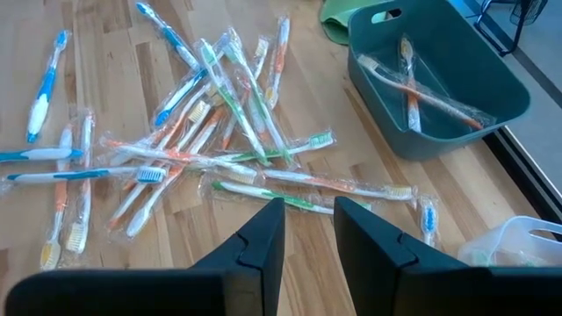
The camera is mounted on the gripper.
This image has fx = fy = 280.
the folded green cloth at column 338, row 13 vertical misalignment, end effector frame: up by 4.4 in
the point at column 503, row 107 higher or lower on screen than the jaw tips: higher
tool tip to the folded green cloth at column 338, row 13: 16.3 in
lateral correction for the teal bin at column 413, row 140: right
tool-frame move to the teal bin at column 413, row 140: right by 4.8 in, then down by 1.3 in, then forward by 7.5 in
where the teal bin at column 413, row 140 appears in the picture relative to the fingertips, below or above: above
